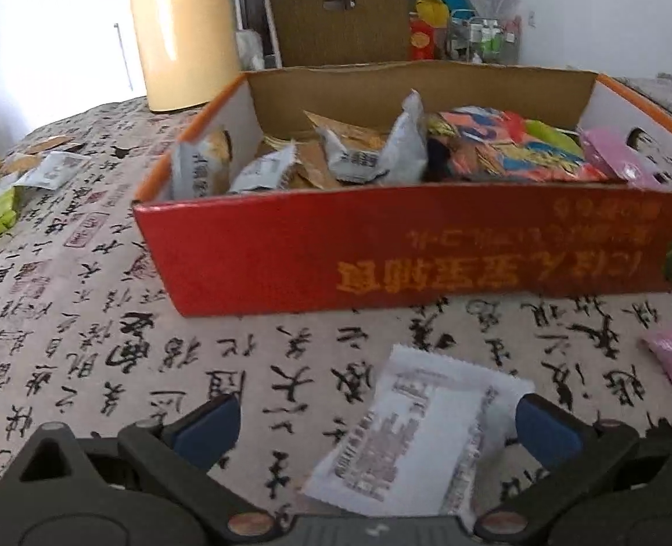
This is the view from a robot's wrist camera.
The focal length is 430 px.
At what distance from the camera does pixel <81, 206> appear? No need to be exact. Tell me briefly.
Answer: Along the camera's viewing axis, pixel <81, 206> is 339 millimetres out.
Is it pixel <600, 121> or pixel <323, 28> that's farther from the camera? Use a full sentence.
Answer: As for pixel <600, 121> and pixel <323, 28>, the farther away is pixel <323, 28>.
Could you estimate how far pixel <17, 395> is from the camera? No need to be exact. Tell me briefly.
Answer: The picture puts pixel <17, 395> at a depth of 182 millimetres.
Where along the depth axis is pixel <99, 305>, counting from the camera? No need to be exact. Tell me briefly.
Answer: Pixel <99, 305> has a depth from the camera of 231 millimetres.
Quick one: depth of pixel <331, 465>? No need to be exact. Tell me briefly.
Answer: The z-distance from the camera to pixel <331, 465> is 140 millimetres.
Estimate how far from the lens pixel <560, 54> is. No need to be exact. Use a full sentence.
Answer: In this image, the depth of pixel <560, 54> is roughly 1348 millimetres.
I'd like to know the distance between pixel <17, 395> and pixel <560, 54>. No need to be exact. Use a full sentence.
Answer: The direct distance between pixel <17, 395> and pixel <560, 54> works out to 1792 millimetres.
